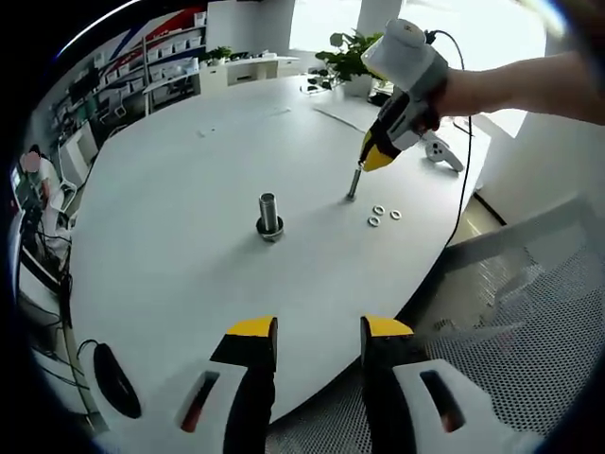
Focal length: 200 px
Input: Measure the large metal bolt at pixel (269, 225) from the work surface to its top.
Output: 0.067 m
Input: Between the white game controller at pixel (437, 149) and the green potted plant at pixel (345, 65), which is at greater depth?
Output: the green potted plant
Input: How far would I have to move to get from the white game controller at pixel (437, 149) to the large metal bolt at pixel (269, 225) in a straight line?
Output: 0.496 m
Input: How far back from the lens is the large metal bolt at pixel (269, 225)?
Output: 0.245 m
